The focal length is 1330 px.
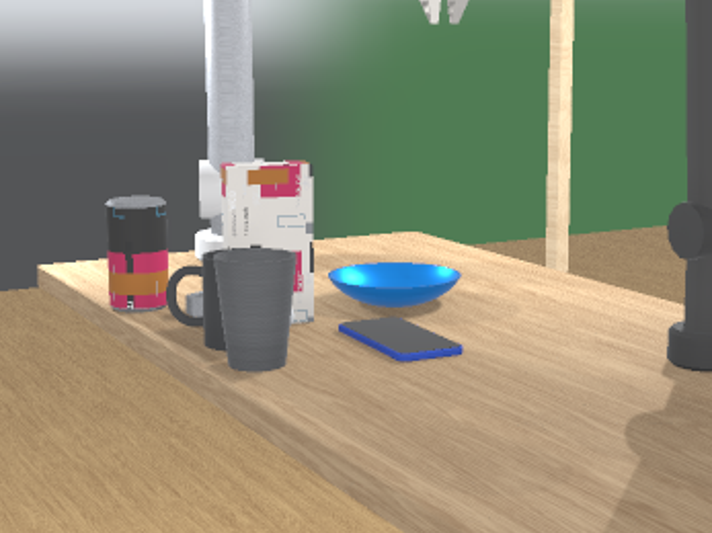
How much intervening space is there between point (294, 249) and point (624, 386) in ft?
1.31

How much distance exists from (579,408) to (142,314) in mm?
558

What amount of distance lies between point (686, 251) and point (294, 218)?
413mm

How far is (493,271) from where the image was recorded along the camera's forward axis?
66.86 inches

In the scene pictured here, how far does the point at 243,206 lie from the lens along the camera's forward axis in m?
1.38

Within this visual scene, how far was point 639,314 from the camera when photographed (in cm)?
144.9

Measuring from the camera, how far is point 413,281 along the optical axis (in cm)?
157.6

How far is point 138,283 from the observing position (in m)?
1.47

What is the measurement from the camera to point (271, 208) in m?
1.39

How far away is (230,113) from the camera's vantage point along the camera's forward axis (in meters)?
1.72

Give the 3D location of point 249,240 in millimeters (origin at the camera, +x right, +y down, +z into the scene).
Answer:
(-111, -27, 1389)

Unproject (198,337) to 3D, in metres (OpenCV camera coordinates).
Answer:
(-0.161, 0.072, 1.361)

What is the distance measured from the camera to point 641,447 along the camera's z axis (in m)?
1.00

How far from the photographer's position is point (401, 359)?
1.26 meters

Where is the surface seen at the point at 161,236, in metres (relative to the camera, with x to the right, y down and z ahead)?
(-0.215, -0.033, 1.474)
